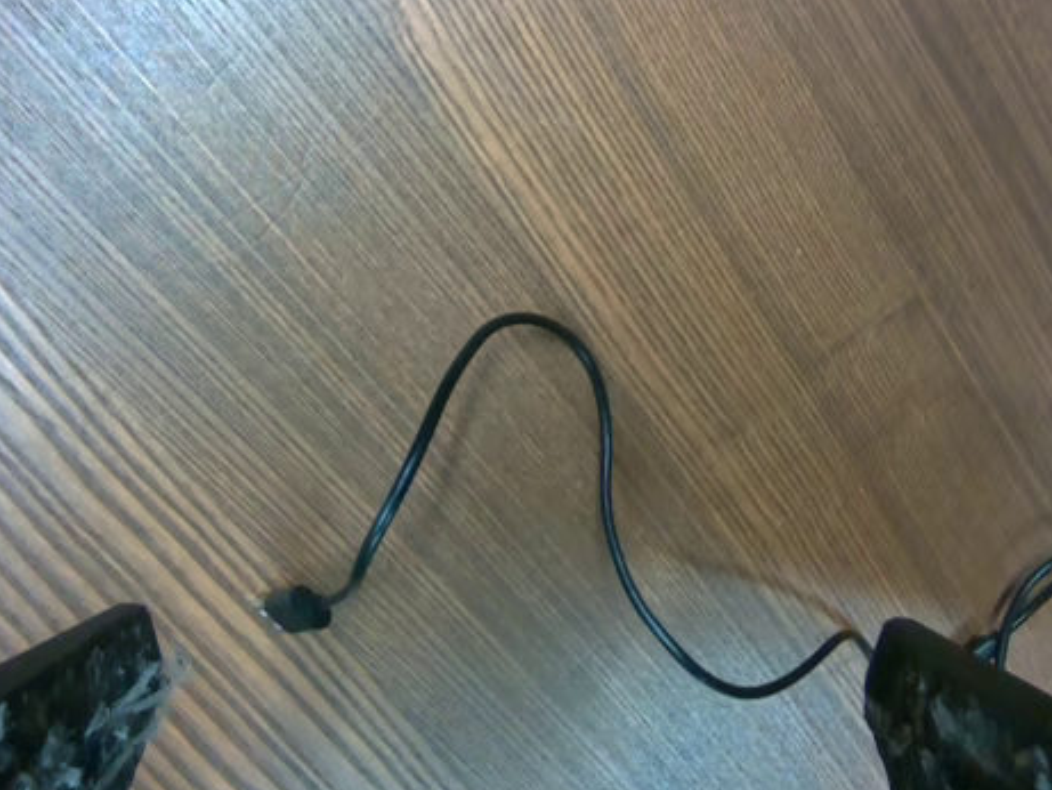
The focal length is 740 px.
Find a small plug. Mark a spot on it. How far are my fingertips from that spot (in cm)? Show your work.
Where the fingertips would meet: at (517, 652), depth ≈ 9.5 cm
Small plug: at (297, 608), depth ≈ 22.4 cm
Forward = object depth − fingertip depth = 22.4 − 9.5 = 12.9 cm
Right of the fingertips ≈ -6.8 cm
Down from the fingertips ≈ 3.2 cm
Straight-line distance = √(forward² + right² + down²) = √(12.9² + (-6.8)² + 3.2²) = 14.9 cm
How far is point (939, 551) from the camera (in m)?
0.274
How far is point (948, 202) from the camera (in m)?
0.250
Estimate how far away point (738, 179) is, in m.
0.232
